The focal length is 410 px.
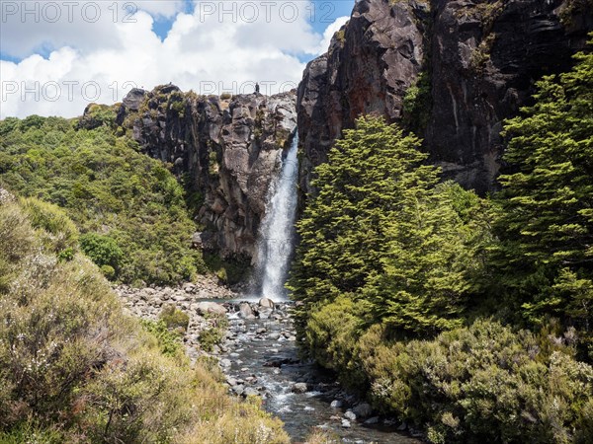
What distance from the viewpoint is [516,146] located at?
14578mm

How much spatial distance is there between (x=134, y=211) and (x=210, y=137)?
54.3ft

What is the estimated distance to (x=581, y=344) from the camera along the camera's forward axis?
9.51 metres

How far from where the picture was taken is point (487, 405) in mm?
9789

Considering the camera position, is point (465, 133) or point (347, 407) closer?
point (347, 407)

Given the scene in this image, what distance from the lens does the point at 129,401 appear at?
6.46 metres

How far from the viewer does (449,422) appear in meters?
10.5

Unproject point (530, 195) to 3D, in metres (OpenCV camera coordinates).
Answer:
(6.87, -0.77, 12.01)

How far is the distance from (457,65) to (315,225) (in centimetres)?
1586

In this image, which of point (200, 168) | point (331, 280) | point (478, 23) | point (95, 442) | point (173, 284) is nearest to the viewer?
point (95, 442)

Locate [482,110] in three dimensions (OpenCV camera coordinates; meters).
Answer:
(12.27, -7.39, 26.92)

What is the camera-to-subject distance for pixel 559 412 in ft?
28.2

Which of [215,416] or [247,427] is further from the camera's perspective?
[215,416]

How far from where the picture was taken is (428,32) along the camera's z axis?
3444 cm

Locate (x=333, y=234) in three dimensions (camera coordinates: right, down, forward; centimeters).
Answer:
(203, 68, 2241)

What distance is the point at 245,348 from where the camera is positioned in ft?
80.5

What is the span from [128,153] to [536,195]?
2939 inches

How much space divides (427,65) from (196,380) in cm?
3112

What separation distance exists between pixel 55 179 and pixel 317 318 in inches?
2146

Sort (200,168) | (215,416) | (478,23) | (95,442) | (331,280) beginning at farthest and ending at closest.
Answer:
(200,168)
(478,23)
(331,280)
(215,416)
(95,442)

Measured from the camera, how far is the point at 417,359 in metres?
12.0

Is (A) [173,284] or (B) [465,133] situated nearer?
(B) [465,133]

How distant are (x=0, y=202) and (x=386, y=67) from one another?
99.2ft
